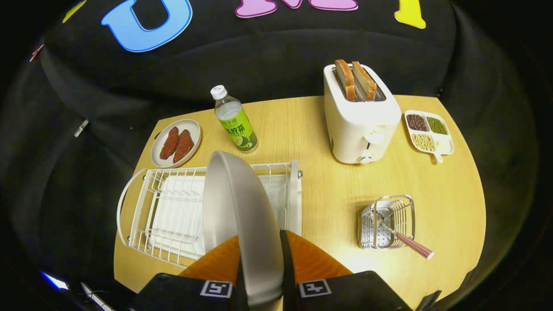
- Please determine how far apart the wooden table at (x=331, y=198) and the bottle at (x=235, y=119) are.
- My estimate is 278 mm.
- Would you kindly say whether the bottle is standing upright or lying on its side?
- Standing upright
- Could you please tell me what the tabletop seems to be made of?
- Light-coloured wood
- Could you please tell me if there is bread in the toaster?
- Yes, there are slices of bread sticking out of the toaster.
